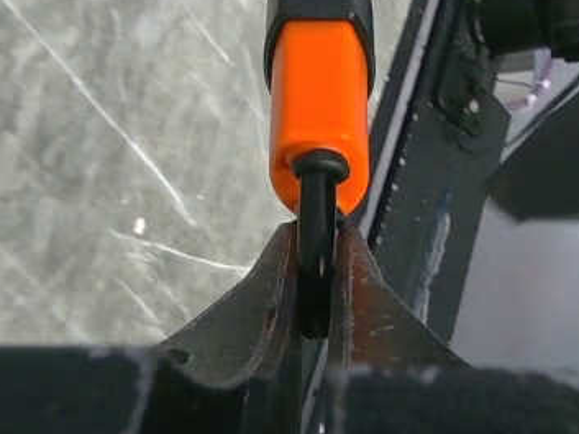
Operator: Can you tell how far the spot at (173,315) is from the camera? Don't use digits.
Robot: Thirty-five centimetres
Operator: Which is the far one, the spot at (433,97) or the spot at (191,284)?
Robot: The spot at (433,97)
Operator: Figure out whether the spot at (565,256) or the spot at (171,113) is nearer the camera.
Robot: The spot at (171,113)
Operator: What is the distance between the camera and the spot at (81,212)? Don't use digits.
Robot: Thirty-two centimetres
Operator: Please compute the straight-line distance between the spot at (110,82) and the spot at (565,256). Don't use digits.
Robot: Fifty-one centimetres
Operator: Tell me the distance from the viewpoint to the spot at (110,82). Don't use digits.
Robot: Thirty-two centimetres
